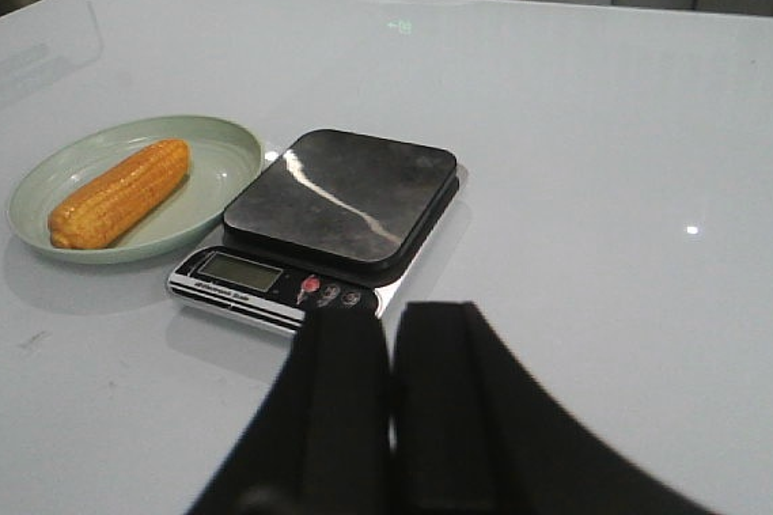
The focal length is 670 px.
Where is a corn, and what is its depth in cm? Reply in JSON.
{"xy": [109, 205], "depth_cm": 48.7}
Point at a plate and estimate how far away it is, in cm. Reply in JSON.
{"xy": [226, 151], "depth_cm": 59.2}
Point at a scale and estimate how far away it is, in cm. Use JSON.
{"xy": [326, 233], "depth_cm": 44.1}
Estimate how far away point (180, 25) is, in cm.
91.3
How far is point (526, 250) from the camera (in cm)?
46.8
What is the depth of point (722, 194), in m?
0.51
